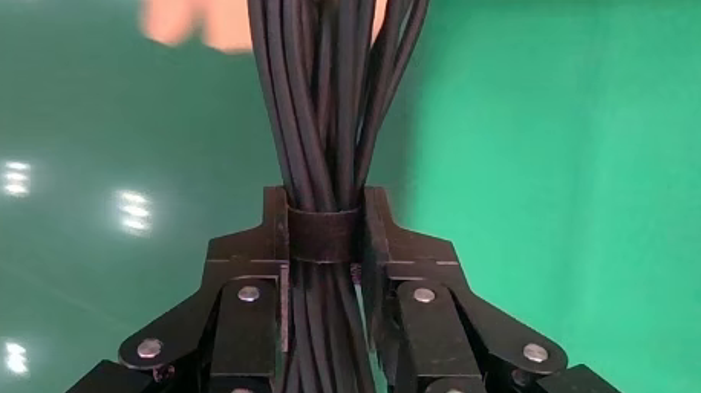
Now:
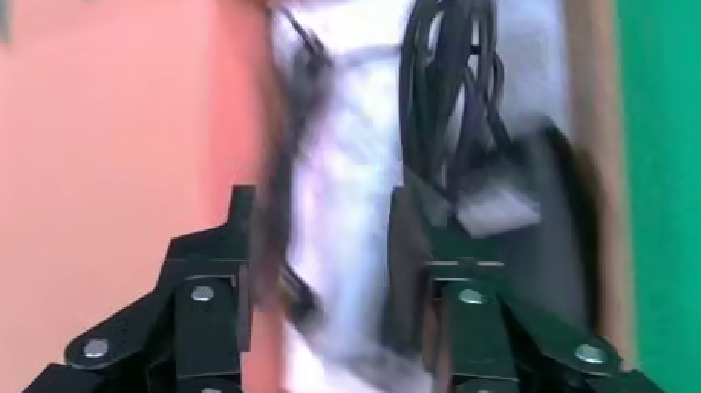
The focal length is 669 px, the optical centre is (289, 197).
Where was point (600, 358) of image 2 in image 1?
on the gripper
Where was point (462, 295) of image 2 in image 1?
on the gripper
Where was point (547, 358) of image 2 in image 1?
on the gripper
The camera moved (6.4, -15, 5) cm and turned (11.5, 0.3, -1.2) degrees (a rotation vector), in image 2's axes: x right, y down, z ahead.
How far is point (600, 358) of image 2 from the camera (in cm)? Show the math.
In image 1: it moves with the camera, so can't triangulate
Depth by eye ≈ 10.5 cm
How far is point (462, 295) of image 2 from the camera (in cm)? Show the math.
In image 1: it moves with the camera, so can't triangulate
Depth by eye ≈ 12.0 cm
